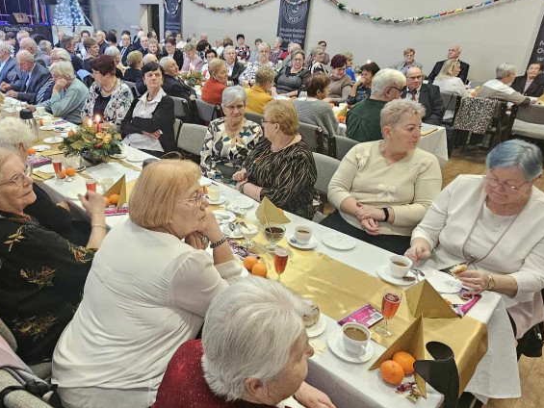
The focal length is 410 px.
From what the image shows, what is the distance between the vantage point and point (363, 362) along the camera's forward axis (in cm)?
135

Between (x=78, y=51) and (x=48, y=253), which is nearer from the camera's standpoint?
(x=48, y=253)

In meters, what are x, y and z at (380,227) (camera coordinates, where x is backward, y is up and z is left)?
(-2.47, -0.13, -0.60)

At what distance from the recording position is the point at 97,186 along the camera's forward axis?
2332 mm

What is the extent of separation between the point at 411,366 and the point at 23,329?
4.49 ft

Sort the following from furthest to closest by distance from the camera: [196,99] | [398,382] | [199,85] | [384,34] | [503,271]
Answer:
[384,34] → [199,85] → [196,99] → [503,271] → [398,382]

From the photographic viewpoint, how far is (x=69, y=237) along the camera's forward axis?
6.78 feet

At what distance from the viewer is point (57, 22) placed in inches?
490

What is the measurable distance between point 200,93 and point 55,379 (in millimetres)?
4791

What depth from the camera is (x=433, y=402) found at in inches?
50.0

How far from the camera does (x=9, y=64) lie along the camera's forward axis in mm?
5589

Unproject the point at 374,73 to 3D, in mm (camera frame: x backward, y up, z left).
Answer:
(-5933, 1840, -1359)

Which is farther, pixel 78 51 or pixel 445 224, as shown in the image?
pixel 78 51

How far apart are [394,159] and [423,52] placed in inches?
248

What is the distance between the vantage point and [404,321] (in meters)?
1.56

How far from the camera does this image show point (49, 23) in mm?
12343

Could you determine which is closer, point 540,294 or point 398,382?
point 398,382

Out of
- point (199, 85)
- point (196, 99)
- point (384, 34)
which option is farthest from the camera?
point (384, 34)

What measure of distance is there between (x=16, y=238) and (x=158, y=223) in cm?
53

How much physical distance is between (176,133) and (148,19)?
1047cm

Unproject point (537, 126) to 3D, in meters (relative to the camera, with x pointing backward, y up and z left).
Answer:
(-6.14, 1.07, -3.51)

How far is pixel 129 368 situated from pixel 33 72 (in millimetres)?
5379

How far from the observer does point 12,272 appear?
1.34 meters
